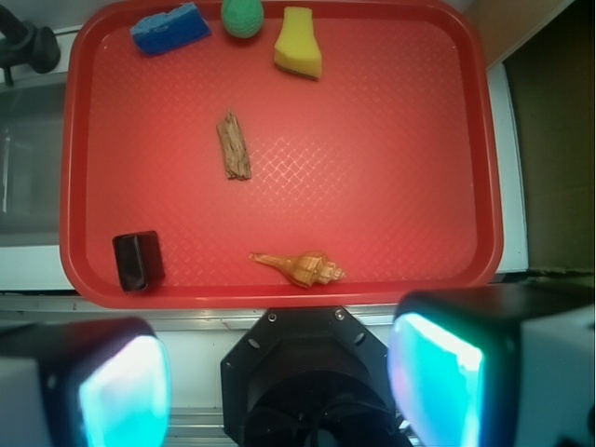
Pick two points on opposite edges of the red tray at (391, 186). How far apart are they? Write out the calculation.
Real size ≈ 40.6 cm
Edge pixels: (63, 154), (495, 154)
Size in pixels = 495 - 63 = 432 px
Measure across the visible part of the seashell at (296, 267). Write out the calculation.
Real size ≈ 2.5 cm
Edge pixels: (296, 256), (297, 285)
Size in pixels = √((297 - 296)² + (285 - 256)²) = 29 px
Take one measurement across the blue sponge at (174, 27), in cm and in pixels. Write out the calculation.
Real size ≈ 6.9 cm
Edge pixels: (134, 42), (203, 18)
Size in pixels = √((203 - 134)² + (42 - 18)²) = 73 px
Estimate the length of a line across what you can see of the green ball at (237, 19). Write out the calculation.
Real size ≈ 3.9 cm
Edge pixels: (222, 19), (264, 19)
Size in pixels = 264 - 222 = 42 px
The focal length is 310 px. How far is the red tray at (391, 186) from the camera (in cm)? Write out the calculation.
Depth = focal length · real size / size in pixels = 310 · 40.6 / 432 = 29.1 cm
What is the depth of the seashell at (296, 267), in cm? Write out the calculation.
Depth = focal length · real size / size in pixels = 310 · 2.5 / 29 = 26.7 cm
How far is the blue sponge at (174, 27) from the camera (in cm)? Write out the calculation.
Depth = focal length · real size / size in pixels = 310 · 6.9 / 73 = 29.3 cm
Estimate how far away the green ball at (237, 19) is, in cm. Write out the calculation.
Depth = focal length · real size / size in pixels = 310 · 3.9 / 42 = 28.8 cm
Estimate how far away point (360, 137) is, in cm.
29.2
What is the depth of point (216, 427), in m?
0.27
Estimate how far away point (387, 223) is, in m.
0.29
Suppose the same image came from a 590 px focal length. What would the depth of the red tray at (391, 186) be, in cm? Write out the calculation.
Depth = focal length · real size / size in pixels = 590 · 40.6 / 432 = 55.4 cm
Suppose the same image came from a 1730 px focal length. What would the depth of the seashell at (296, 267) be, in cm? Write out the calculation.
Depth = focal length · real size / size in pixels = 1730 · 2.5 / 29 = 149.1 cm
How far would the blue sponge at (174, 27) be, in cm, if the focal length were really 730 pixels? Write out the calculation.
Depth = focal length · real size / size in pixels = 730 · 6.9 / 73 = 69.0 cm
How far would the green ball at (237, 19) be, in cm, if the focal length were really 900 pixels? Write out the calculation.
Depth = focal length · real size / size in pixels = 900 · 3.9 / 42 = 83.6 cm
